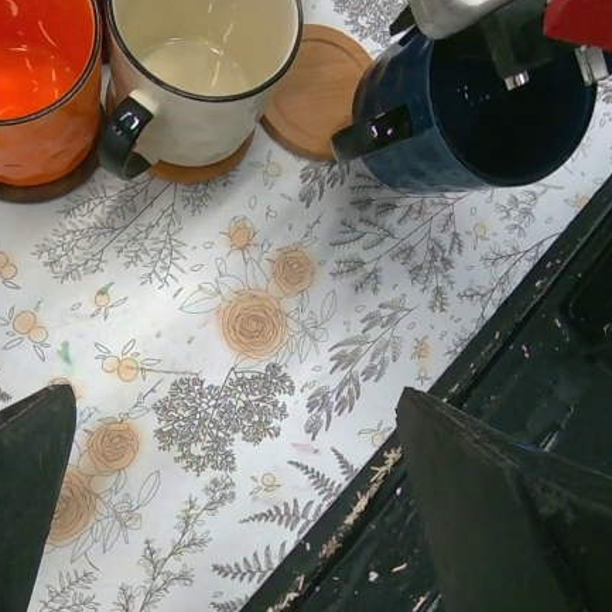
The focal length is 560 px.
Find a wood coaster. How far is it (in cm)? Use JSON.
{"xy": [311, 106], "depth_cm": 34.9}
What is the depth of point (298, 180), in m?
0.348
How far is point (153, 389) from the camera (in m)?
0.311
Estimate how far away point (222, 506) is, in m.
0.312
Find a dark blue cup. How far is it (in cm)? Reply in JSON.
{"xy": [424, 106], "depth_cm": 23.6}
